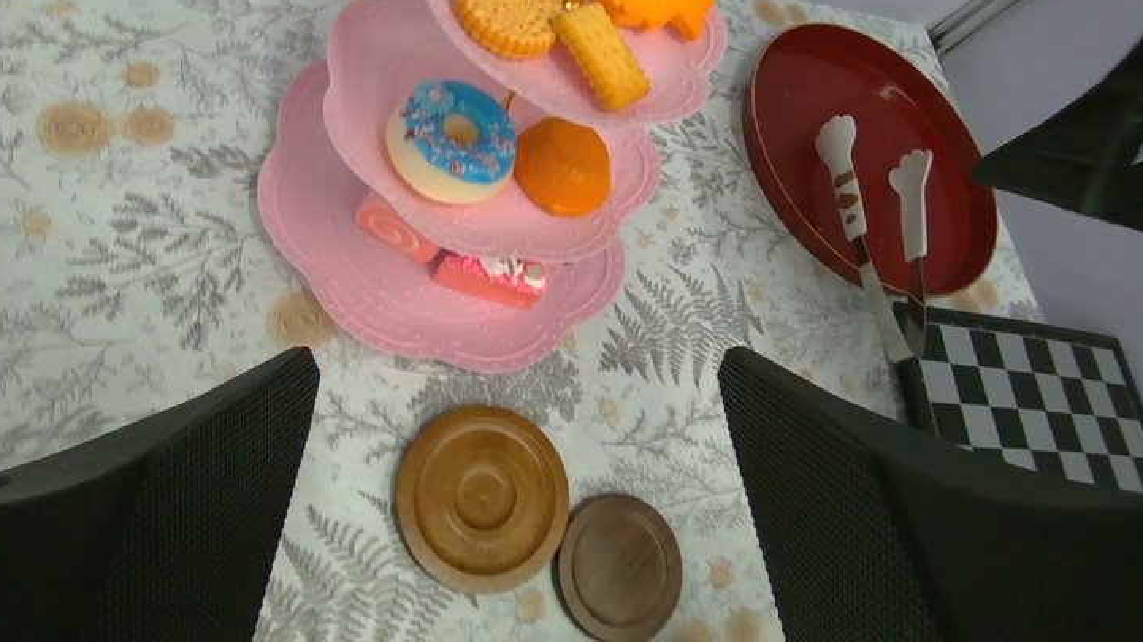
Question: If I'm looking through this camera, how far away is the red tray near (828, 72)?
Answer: Approximately 71.2 centimetres.

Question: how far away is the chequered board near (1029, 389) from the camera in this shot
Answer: Approximately 61.4 centimetres.

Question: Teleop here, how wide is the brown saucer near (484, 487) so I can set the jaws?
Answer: Approximately 10.8 centimetres.

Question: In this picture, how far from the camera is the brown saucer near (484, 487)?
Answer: Approximately 41.8 centimetres.

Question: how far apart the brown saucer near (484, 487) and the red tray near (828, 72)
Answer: Approximately 56.4 centimetres.

